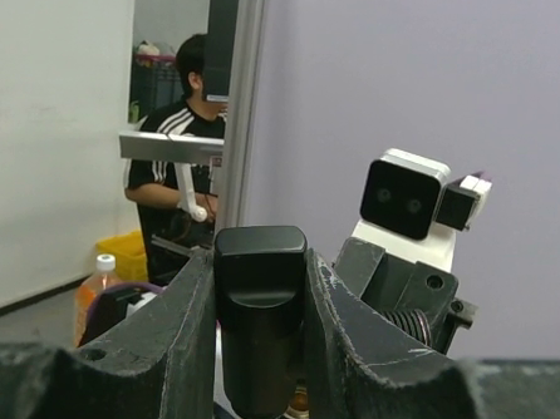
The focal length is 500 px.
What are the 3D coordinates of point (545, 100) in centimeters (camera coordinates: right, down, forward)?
(29.2, -12.0, 54.6)

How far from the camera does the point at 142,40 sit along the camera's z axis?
9.985 feet

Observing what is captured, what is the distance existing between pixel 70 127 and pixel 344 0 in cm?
233.7

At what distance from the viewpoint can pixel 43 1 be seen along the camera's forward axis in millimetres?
2330

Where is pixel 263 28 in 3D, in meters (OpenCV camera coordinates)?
(-0.024, -0.255, 0.688)

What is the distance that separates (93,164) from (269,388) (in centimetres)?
287.8

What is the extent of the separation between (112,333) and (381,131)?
58.8cm

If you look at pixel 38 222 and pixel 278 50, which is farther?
pixel 38 222

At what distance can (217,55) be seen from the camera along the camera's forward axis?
3.270ft

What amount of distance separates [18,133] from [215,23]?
1.810m

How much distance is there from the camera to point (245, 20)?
0.687 m

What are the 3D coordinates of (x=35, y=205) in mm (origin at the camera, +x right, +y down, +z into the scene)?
(-1279, -23, 2539)

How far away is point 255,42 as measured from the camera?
687mm

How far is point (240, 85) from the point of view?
0.705 m

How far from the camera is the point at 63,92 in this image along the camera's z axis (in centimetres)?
254.1

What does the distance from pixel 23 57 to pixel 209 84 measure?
5.771 feet

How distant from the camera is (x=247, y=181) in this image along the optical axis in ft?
2.428

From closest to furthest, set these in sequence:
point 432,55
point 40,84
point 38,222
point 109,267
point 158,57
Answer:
point 432,55
point 109,267
point 40,84
point 38,222
point 158,57

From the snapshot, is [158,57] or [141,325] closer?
[141,325]

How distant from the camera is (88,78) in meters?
2.657

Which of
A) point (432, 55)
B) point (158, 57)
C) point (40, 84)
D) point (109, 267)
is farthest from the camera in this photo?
point (158, 57)

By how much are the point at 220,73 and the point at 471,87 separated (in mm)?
565

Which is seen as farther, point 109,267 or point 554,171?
point 109,267
